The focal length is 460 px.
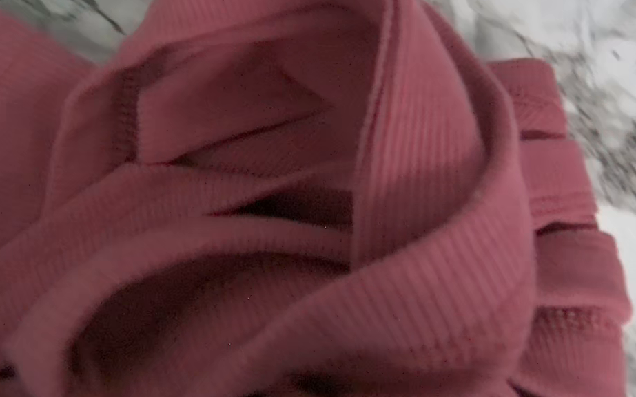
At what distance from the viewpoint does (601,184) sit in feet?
0.523

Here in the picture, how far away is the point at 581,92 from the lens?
0.161 m

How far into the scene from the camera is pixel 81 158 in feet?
0.348

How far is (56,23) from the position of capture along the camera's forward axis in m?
0.124

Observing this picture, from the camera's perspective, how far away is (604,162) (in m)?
0.161

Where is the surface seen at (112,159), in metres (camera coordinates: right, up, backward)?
(-0.049, 0.009, -0.109)

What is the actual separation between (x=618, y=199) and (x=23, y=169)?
0.594 feet

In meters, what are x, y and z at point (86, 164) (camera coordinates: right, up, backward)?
(-0.054, 0.008, -0.107)

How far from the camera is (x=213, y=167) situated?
0.110 m

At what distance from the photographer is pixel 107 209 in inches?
4.11

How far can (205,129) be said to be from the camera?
0.108m

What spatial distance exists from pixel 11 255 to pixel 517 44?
15.9cm

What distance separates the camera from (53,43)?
0.369 feet

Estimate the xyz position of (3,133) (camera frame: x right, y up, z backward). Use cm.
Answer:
(-7.4, 1.5, -10.8)
